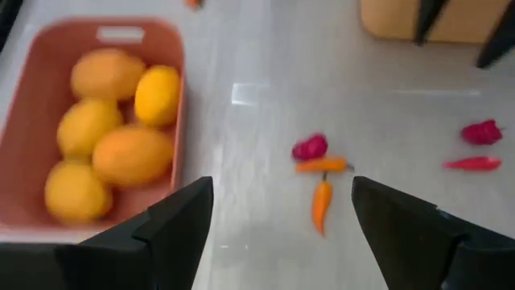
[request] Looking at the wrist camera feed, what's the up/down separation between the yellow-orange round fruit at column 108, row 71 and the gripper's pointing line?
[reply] In the gripper's frame, the yellow-orange round fruit at column 108, row 71 sits relative to its pointing line, up or down, at 1.5 inches up.
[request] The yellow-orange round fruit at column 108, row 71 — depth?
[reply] The yellow-orange round fruit at column 108, row 71 is at a depth of 10.5 inches.
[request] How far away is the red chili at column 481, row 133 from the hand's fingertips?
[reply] The distance separating the red chili at column 481, row 133 from the fingertips is 11.2 inches.
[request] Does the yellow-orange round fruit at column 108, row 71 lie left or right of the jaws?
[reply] To reach the yellow-orange round fruit at column 108, row 71, the hand has to go left.
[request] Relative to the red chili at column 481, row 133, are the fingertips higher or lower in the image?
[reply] In the image, the fingertips appear lower than the red chili at column 481, row 133.
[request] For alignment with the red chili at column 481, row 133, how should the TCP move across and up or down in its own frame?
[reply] To line the gripper up with the red chili at column 481, row 133 in its own frame, it should move 9.0 inches right and 1.0 inches down.
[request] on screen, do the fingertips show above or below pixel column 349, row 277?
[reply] The fingertips appear above pixel column 349, row 277 in the photo.
